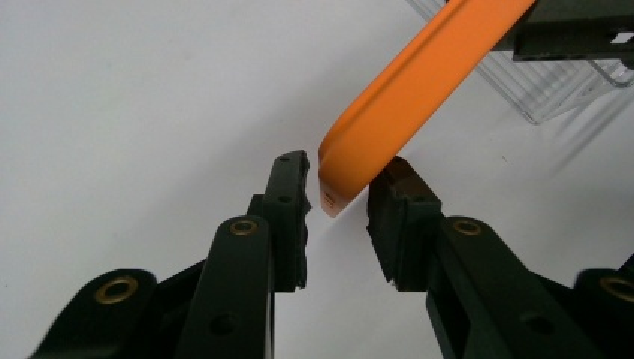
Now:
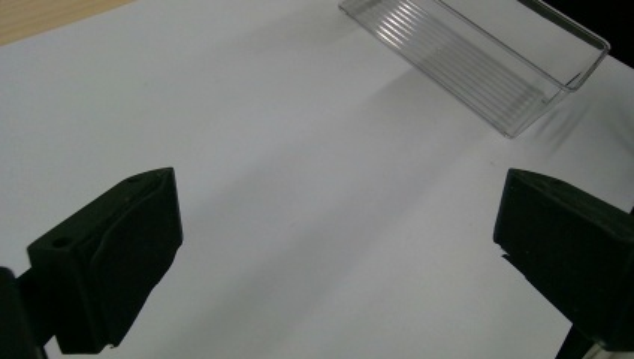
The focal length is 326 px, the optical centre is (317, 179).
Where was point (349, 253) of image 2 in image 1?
[321, 264]
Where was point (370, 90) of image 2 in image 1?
[367, 61]
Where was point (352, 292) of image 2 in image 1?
[320, 305]
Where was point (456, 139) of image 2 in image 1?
[465, 126]
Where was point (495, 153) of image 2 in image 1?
[510, 144]
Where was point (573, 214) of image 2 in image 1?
on the gripper
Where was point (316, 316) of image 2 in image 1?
[282, 327]
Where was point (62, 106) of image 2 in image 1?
[24, 98]
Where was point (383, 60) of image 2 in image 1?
[389, 15]
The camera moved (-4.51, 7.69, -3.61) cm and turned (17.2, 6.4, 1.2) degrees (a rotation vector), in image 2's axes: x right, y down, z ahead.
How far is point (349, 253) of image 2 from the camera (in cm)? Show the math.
Same point in image 1: (321, 264)
Lens distortion: small
Corrected for the turn = (321, 264) rotated by (-17.2, -6.4, -1.2) degrees = (285, 382)
Disparity in y = 382 − 253 = 129 px
Pixels from centre = 382 − 179 = 203 px
Depth = (focal length × move down − pixels from centre × move ahead) ÷ disparity = (326 × 7.69 − 203 × (-3.61)) ÷ 129 = (2506.94 − (-732.83)) ÷ 129 = 3239.77 ÷ 129 = 25.1 cm
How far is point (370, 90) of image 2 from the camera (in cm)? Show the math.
Same point in image 1: (367, 61)
Lens distortion: small
Corrected for the turn = (367, 61) rotated by (-17.2, -6.4, -1.2) degrees = (327, 164)
Disparity in y = 164 − 90 = 74 px
Pixels from centre = 164 − 179 = -15 px
Depth = (focal length × move down − pixels from centre × move ahead) ÷ disparity = (326 × 7.69 − (-15) × (-3.61)) ÷ 74 = (2506.94 − 54.15) ÷ 74 = 2452.79 ÷ 74 = 33.1 cm
